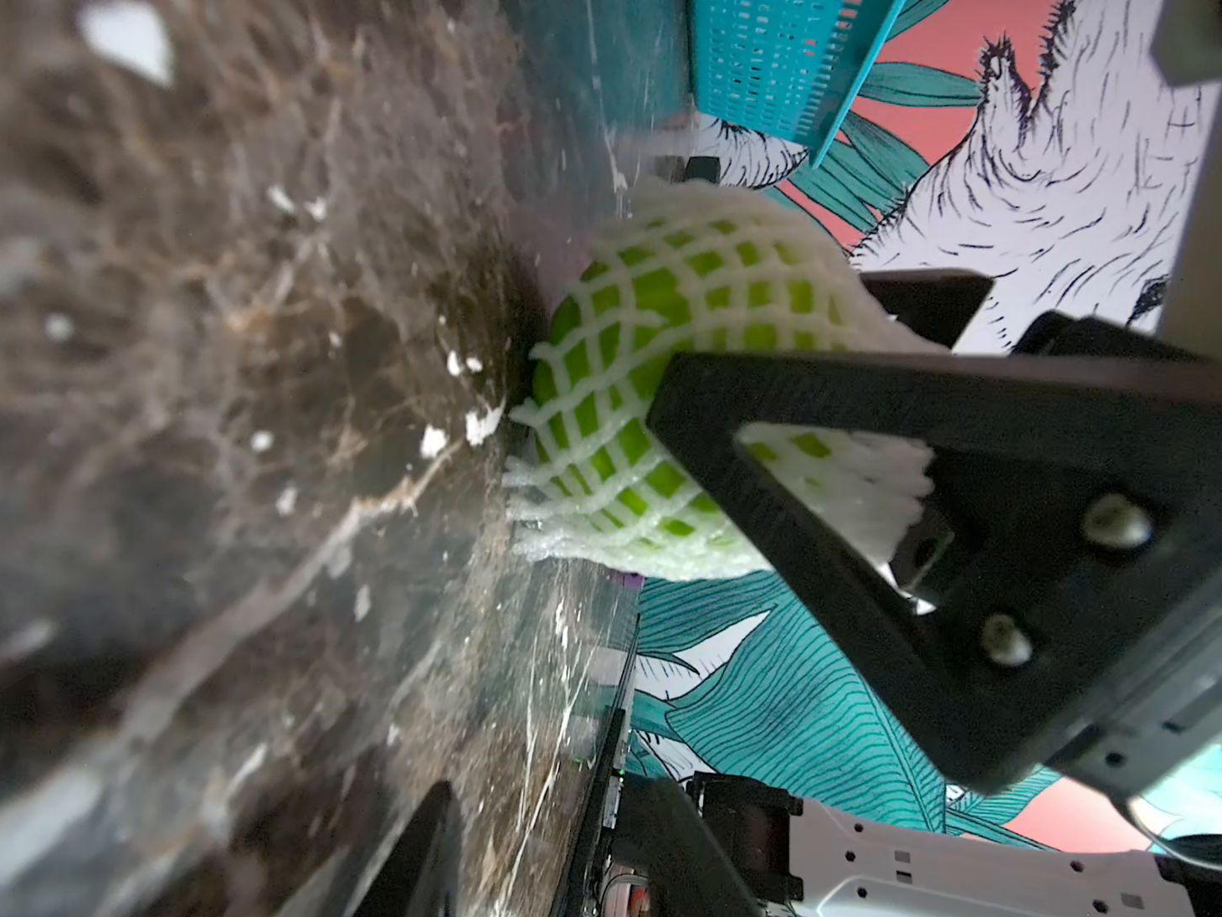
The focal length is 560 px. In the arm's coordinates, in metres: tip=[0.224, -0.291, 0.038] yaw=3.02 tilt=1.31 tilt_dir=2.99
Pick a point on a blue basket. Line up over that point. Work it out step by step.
Blue basket: at (784, 57)
Where the gripper would land: (410, 770)
Error right in the image: about 0.385 m
Error up in the image: about 0.143 m
Image right, in the arm's axes = (cos(yaw), sin(yaw)) = (cos(3.02), sin(3.02)) = (-0.993, 0.121)
Image up, in the arm's axes = (-sin(yaw), cos(yaw)) = (-0.121, -0.993)
Move = error right * image right + error up * image up = 0.385 * (-0.993, 0.121) + 0.143 * (-0.121, -0.993) = (-0.400, -0.095) m
New position = tip + move = (0.224, -0.291) + (-0.400, -0.095) = (-0.176, -0.386) m
Distance to move = sqrt((-0.400)^2 + (-0.095)^2) = 0.411 m
Already lined up (within 0.02 m)? 0.411 >= 0.02, so no
